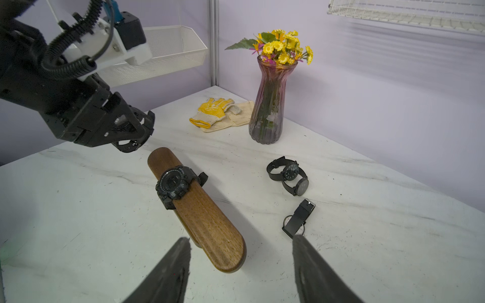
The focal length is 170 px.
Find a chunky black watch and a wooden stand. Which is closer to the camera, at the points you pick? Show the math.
Chunky black watch: at (177, 177), depth ~ 28.0 cm
Wooden stand: at (214, 235), depth ~ 23.4 cm
Comparison: 23.4 < 28.0
Answer: wooden stand
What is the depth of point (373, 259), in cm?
30.5
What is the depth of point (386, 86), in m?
0.43
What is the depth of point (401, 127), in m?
0.44
